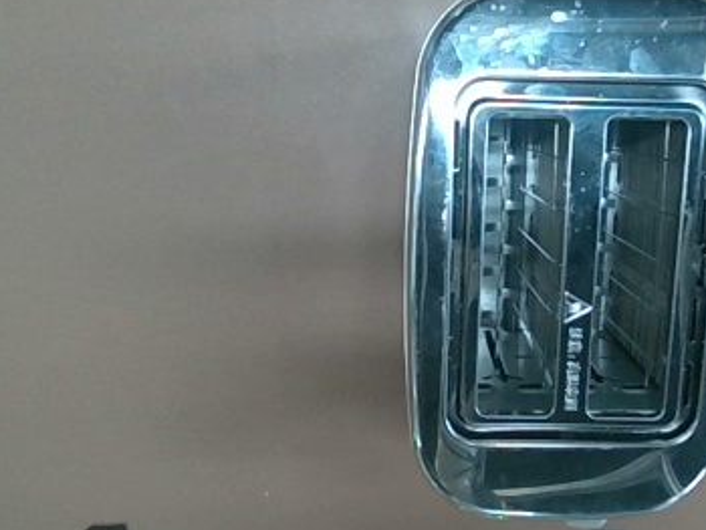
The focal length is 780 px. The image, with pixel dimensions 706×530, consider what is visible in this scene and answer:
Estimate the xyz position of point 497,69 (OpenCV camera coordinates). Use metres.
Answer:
(0.062, -0.084, 0.330)

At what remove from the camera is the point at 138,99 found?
0.525 m

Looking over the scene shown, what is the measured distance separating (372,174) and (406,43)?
88mm

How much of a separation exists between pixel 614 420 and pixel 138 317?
33.6 cm

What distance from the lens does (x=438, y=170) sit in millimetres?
343

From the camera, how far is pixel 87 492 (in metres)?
0.582

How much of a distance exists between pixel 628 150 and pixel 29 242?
39.6cm

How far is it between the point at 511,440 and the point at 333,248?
0.216m

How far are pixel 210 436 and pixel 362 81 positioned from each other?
0.888 ft

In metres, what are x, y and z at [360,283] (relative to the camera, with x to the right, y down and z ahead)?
(0.006, 0.013, 0.538)

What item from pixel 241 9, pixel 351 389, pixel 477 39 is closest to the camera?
pixel 477 39

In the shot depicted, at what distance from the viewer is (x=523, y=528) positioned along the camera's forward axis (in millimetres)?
566

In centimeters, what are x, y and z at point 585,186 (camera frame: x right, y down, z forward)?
(10.3, -3.5, 33.8)

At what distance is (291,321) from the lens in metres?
0.546

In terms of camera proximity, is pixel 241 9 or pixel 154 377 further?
pixel 154 377

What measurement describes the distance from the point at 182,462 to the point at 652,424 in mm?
347

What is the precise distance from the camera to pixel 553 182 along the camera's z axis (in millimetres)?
354

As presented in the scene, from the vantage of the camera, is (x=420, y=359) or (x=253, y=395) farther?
(x=253, y=395)

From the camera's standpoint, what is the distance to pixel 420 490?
1.854 feet

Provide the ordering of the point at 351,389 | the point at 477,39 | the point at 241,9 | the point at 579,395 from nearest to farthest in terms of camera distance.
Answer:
the point at 477,39 → the point at 579,395 → the point at 241,9 → the point at 351,389

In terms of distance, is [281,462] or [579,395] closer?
[579,395]

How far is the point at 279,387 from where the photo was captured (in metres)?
0.557

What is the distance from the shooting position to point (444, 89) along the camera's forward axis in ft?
1.102
